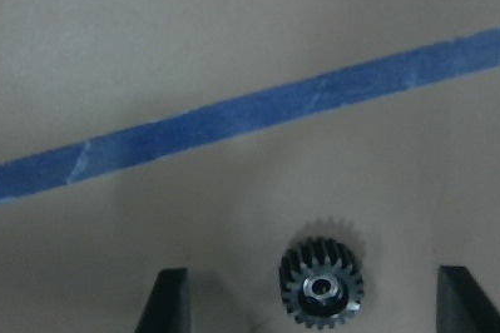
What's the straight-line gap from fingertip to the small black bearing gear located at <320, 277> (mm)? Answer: 9 mm
